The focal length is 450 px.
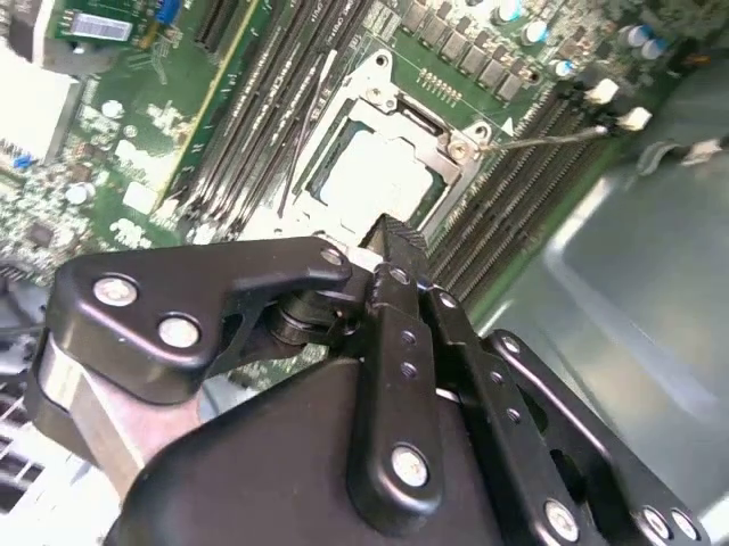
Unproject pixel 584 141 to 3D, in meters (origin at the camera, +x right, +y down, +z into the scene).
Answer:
(0.106, -0.061, 0.214)

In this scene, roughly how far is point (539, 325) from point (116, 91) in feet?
0.731

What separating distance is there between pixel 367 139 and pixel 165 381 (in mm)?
163

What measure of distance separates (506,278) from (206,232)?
0.156 metres

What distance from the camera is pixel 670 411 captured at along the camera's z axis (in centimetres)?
13.5

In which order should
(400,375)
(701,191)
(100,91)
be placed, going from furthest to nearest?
(100,91)
(701,191)
(400,375)

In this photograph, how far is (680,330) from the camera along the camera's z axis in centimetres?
14.8

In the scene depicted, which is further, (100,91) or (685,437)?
(100,91)

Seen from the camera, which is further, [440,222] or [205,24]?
[440,222]

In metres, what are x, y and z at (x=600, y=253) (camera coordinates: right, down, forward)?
(0.108, -0.008, 0.203)

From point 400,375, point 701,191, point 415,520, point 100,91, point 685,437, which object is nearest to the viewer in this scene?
point 415,520

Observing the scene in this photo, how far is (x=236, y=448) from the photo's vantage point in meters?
0.063

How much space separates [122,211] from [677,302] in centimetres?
24.5

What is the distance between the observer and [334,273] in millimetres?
112

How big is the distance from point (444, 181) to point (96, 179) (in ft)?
0.558

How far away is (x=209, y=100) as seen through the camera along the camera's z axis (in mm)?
176

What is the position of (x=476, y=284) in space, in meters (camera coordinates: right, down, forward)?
(0.061, 0.008, 0.243)

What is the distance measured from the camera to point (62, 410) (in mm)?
76

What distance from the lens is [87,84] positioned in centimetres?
20.2

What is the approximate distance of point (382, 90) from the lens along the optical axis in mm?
201

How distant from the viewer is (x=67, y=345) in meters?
0.068

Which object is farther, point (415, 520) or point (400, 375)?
point (400, 375)

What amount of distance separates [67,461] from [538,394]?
0.801 feet
